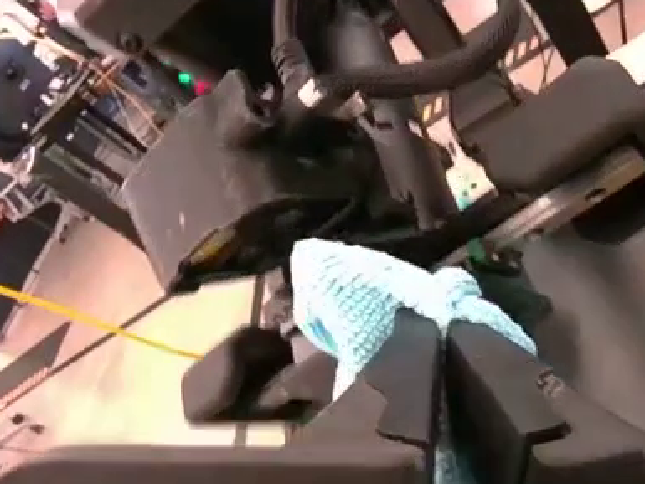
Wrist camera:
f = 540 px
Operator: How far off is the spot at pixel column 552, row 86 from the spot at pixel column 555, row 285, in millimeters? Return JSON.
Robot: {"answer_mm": 450}
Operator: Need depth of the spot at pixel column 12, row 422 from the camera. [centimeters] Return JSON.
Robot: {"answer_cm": 388.1}
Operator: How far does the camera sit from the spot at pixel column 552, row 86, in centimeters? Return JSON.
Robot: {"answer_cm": 12.1}
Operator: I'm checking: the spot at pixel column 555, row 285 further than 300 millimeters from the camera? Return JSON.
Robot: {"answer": true}
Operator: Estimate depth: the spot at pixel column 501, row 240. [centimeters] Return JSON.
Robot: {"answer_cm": 15.2}
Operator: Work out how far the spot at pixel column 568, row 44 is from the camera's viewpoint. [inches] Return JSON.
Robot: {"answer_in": 32.6}
